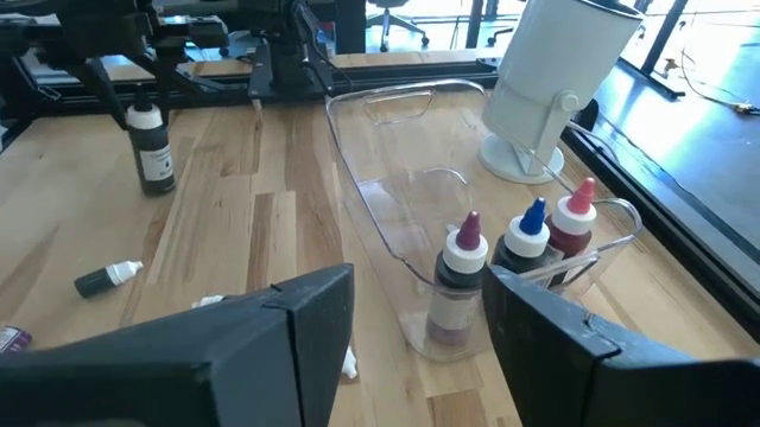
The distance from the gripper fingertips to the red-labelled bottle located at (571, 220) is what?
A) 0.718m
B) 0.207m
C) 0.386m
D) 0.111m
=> B)
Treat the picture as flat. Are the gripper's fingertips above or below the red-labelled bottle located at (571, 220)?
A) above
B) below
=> B)
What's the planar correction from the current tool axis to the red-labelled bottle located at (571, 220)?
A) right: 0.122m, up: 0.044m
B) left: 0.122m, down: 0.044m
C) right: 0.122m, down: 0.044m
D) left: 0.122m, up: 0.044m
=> C)
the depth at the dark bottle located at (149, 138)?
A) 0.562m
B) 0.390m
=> B)
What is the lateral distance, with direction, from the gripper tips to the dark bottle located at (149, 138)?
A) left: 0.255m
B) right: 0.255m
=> A)
